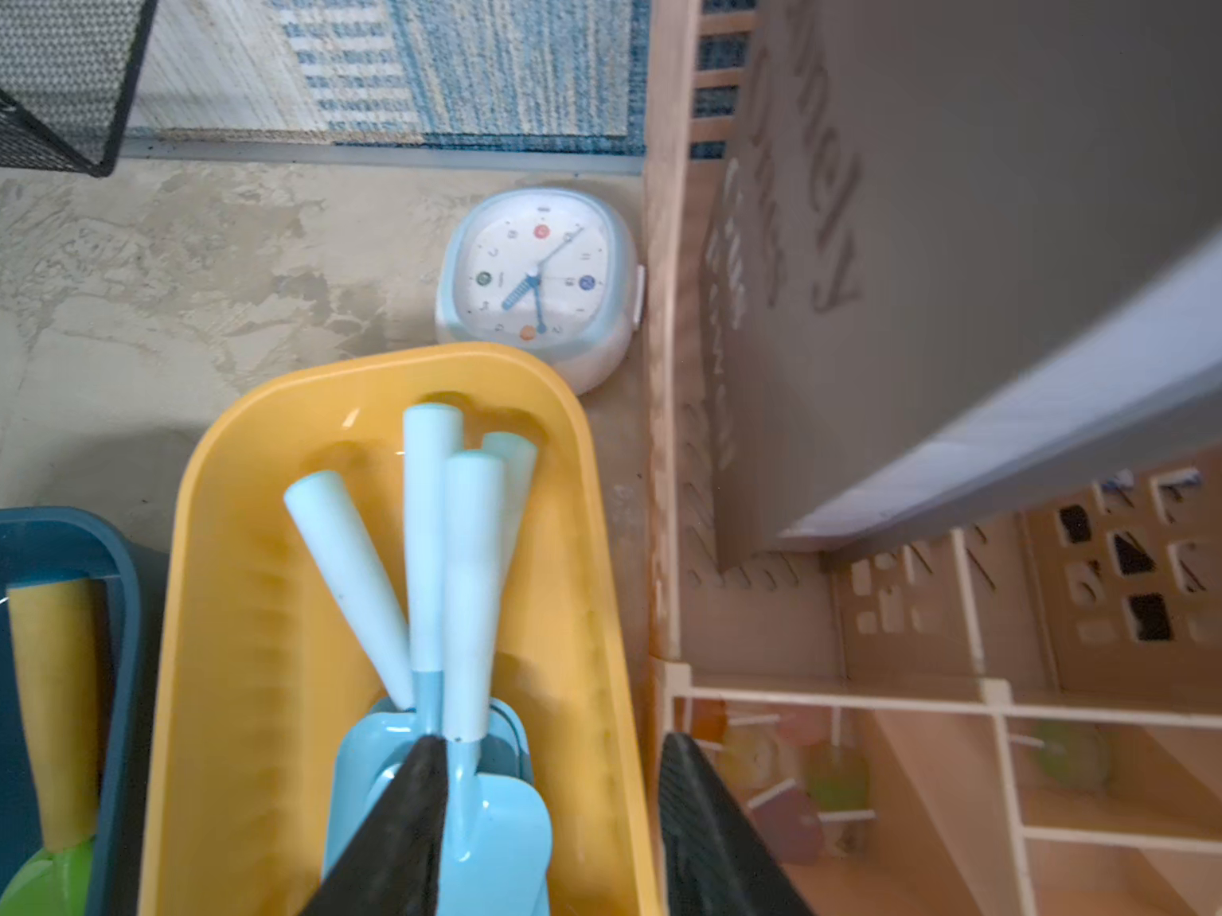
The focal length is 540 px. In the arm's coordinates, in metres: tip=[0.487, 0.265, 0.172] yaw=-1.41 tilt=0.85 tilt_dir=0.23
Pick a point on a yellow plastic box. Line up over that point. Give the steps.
Yellow plastic box: pixel (265, 687)
Where the gripper would land: (579, 738)
Gap right in the picture ~ -0.133 m
Gap up in the picture ~ 0.018 m
Picture right, in the arm's axes = (cos(yaw), sin(yaw)) = (cos(-1.41), sin(-1.41)) = (0.160, -0.987)
Picture up, in the arm's axes = (-sin(yaw), cos(yaw)) = (0.987, 0.160)
Move = gap right * picture right + gap up * picture up = -0.133 * (0.160, -0.987) + 0.018 * (0.987, 0.160) = (-0.004, 0.134) m
Target = tip + move = (0.487, 0.265) + (-0.004, 0.134) = (0.483, 0.399) m
Length of the move = sqrt((-0.004)**2 + 0.134**2) = 0.134 m
Lined up before moving (within 0.02 m)? 0.134 >= 0.02, so no
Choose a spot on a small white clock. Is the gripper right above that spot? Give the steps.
Small white clock: pixel (540, 286)
Where the gripper would land: (579, 738)
Gap right in the picture ~ -0.016 m
Gap up in the picture ~ 0.190 m
Picture right, in the arm's axes = (cos(yaw), sin(yaw)) = (cos(-1.41), sin(-1.41)) = (0.160, -0.987)
Picture up, in the arm's axes = (-sin(yaw), cos(yaw)) = (0.987, 0.160)
Move = gap right * picture right + gap up * picture up = -0.016 * (0.160, -0.987) + 0.190 * (0.987, 0.160) = (0.185, 0.046) m
Target = tip + move = (0.487, 0.265) + (0.185, 0.046) = (0.672, 0.311) m
Length of the move = sqrt(0.185**2 + 0.046**2) = 0.191 m
Lined up (within 0.02 m)? 0.191 >= 0.02, so no
